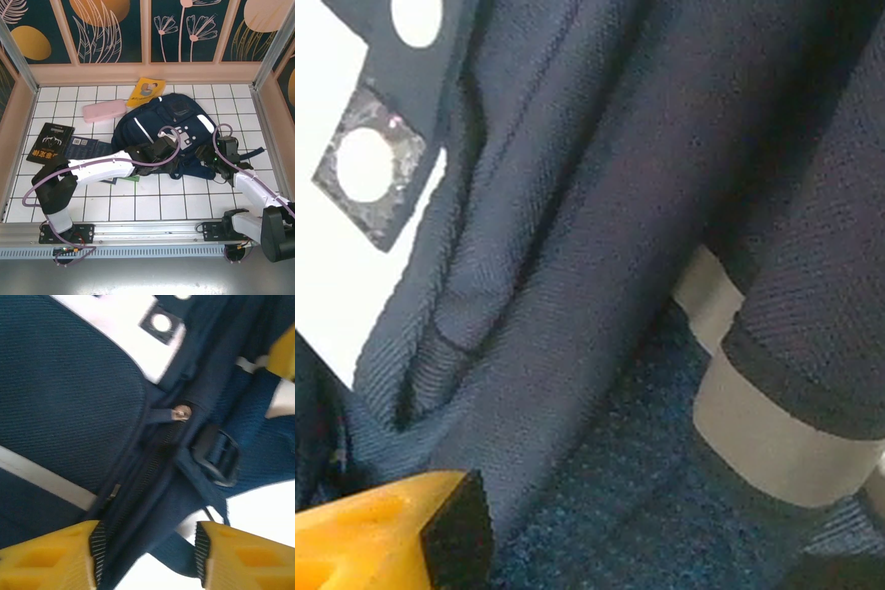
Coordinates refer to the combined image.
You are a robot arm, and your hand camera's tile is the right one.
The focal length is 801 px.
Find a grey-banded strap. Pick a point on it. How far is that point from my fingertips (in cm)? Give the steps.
Where the fingertips would meet: at (710, 509), depth ≈ 9.3 cm
Grey-banded strap: at (795, 429), depth ≈ 9.8 cm
Ahead = object depth - fingertip depth = 9.8 - 9.3 = 0.5 cm
Right of the fingertips ≈ 1.1 cm
Down from the fingertips ≈ -0.8 cm
Straight-line distance = √(ahead² + right² + down²) = √(0.5² + 1.1² + (-0.8)²) = 1.4 cm
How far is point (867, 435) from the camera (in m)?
0.100
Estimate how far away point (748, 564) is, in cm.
10.6
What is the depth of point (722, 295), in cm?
12.4
